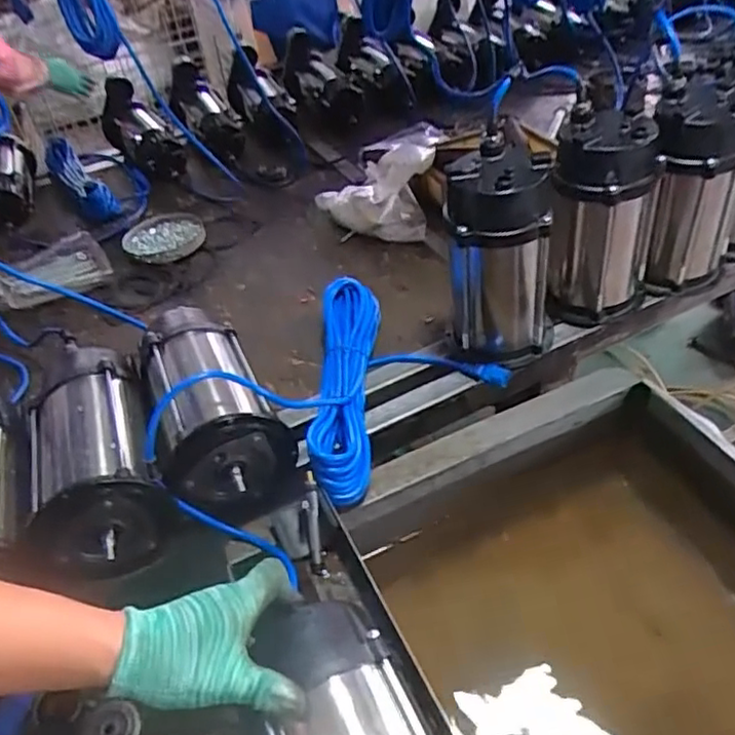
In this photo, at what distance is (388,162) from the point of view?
1072 mm

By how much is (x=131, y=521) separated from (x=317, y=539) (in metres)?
0.19

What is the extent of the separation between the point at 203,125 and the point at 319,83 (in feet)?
0.92

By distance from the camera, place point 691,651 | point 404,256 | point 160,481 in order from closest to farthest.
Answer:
point 160,481, point 691,651, point 404,256

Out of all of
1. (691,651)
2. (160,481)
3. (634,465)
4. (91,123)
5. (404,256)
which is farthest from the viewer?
(91,123)

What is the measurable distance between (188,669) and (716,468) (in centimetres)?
63.1

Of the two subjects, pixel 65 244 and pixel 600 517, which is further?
pixel 65 244

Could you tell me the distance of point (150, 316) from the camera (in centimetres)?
101.1

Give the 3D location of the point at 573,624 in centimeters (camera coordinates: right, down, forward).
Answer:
(25.0, 31.2, 79.0)

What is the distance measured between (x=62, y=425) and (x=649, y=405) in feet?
2.24

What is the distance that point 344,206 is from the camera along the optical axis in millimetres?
1117

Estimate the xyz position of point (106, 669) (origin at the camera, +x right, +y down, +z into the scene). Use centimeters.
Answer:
(-17.1, 19.8, 42.7)

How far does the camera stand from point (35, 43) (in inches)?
93.03

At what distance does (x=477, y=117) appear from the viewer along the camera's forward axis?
4.083 ft

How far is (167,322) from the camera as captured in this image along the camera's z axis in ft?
2.61

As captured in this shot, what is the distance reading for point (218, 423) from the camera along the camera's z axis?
25.58 inches

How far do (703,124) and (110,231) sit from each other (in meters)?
0.96

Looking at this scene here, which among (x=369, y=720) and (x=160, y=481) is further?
(x=160, y=481)

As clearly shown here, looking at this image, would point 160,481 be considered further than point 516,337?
No

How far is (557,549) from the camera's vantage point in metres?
0.84

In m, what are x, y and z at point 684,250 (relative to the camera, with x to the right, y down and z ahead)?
(0.421, -0.155, 0.864)

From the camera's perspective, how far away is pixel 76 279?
1.10 metres

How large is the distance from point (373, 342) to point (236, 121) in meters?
0.81
